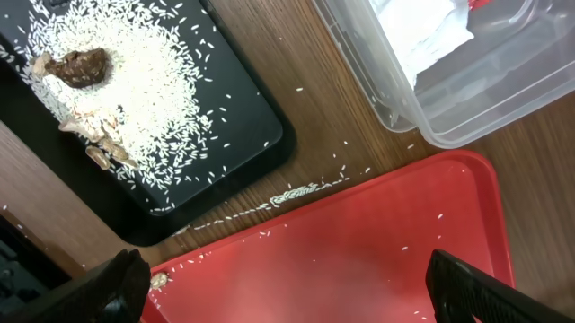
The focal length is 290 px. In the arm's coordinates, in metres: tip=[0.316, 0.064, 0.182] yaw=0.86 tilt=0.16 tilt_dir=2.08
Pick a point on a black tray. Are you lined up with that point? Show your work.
Black tray: at (260, 125)
Going straight down, the gripper lands at: (276, 137)
Error right in the image ≈ -0.015 m
Error up in the image ≈ 0.011 m
Image right, in the arm's axes = (cos(yaw), sin(yaw)) = (cos(0.86), sin(0.86)) = (0.652, 0.758)
Image up, in the arm's axes = (-sin(yaw), cos(yaw)) = (-0.758, 0.652)
Move = error right × image right + error up × image up = -0.015 × (0.652, 0.758) + 0.011 × (-0.758, 0.652) = (-0.018, -0.004) m
New position = tip + move = (0.316, 0.064) + (-0.018, -0.004) = (0.298, 0.060) m
Distance to move = √((-0.018)² + (-0.004)²) = 0.018 m
Lined up (within 0.02 m)? 0.018 < 0.02, so yes
